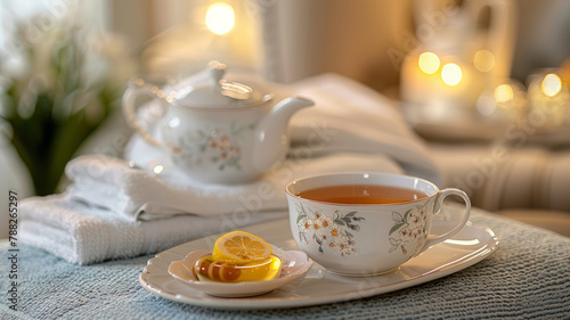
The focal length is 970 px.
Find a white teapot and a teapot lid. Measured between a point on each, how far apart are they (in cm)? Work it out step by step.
White teapot: at (217, 128), depth: about 84.4 cm
Teapot lid: at (218, 92), depth: about 84.6 cm
Offset across the image: about 3.1 cm
Depth offset = 84.6 - 84.4 = 0.2 cm
Distance = sqrt(offset across the image^2 + depth offset^2) = sqrt(3.1^2 + 0.2^2) = 3.1 cm
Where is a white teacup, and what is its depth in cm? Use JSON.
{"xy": [366, 223], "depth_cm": 67.0}
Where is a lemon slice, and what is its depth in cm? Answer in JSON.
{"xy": [241, 248], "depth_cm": 69.0}
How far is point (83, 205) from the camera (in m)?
0.831
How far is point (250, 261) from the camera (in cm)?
67.5
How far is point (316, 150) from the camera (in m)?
0.960
